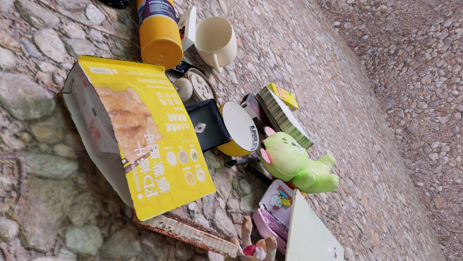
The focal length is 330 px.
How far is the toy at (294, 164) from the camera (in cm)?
74.7
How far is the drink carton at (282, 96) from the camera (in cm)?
104.4
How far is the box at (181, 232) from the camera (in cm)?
48.9
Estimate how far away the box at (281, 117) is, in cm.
89.4
